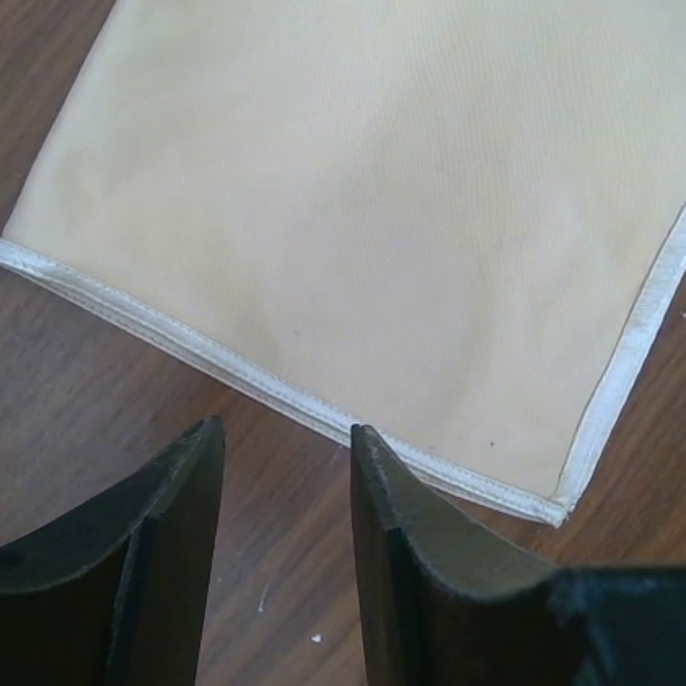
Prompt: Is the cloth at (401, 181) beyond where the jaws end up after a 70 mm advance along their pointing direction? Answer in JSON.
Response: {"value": true}

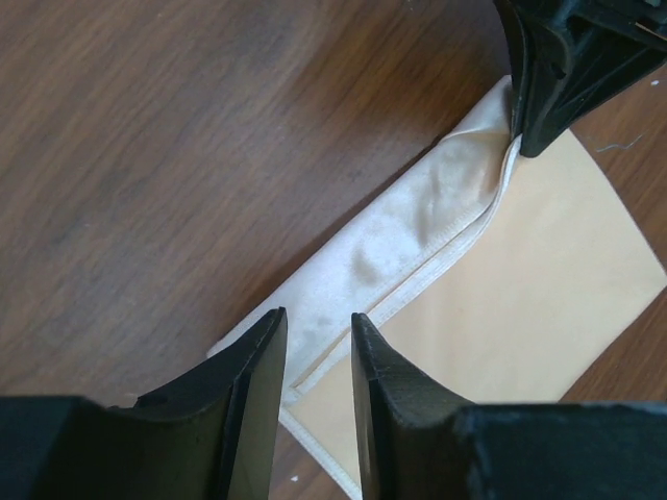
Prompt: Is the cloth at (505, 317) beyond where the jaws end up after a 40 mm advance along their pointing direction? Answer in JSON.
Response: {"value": true}

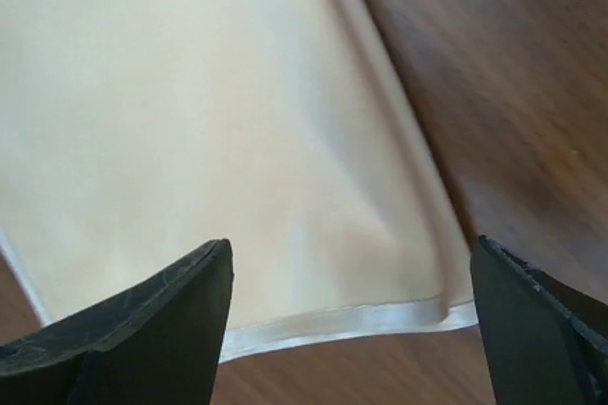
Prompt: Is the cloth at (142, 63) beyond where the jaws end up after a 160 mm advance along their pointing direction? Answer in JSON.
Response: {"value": false}

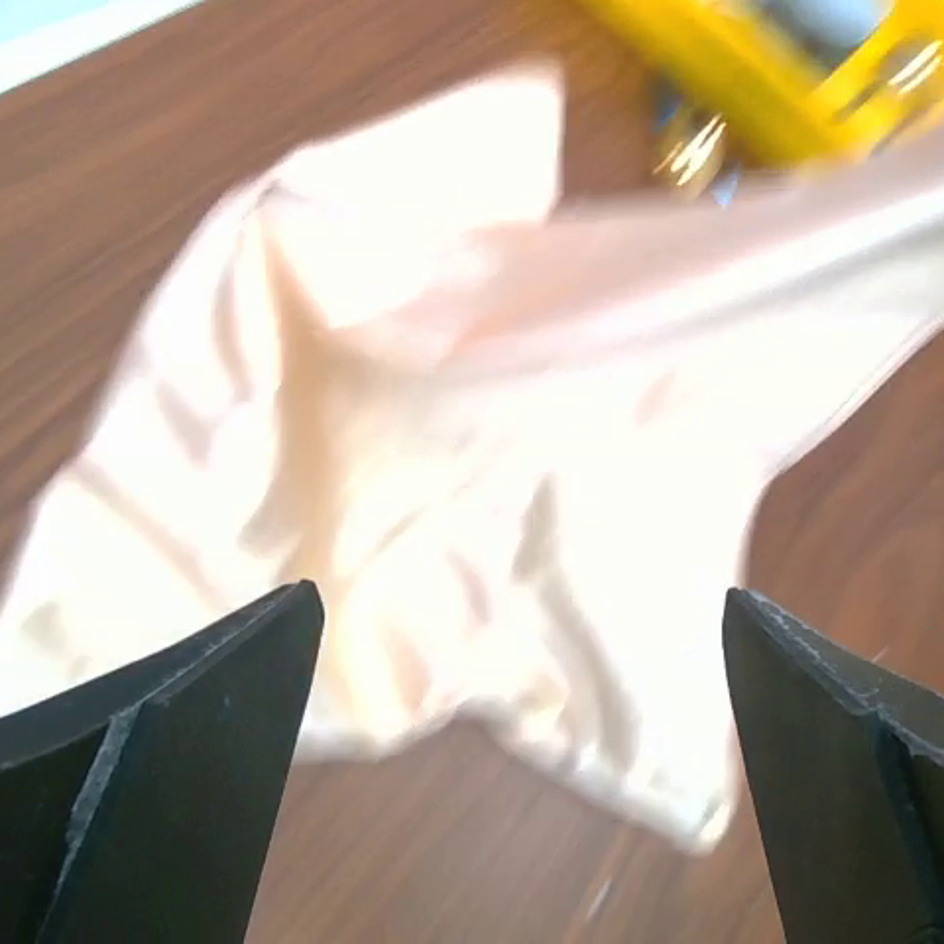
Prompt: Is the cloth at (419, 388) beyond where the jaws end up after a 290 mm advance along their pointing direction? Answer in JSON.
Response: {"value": false}

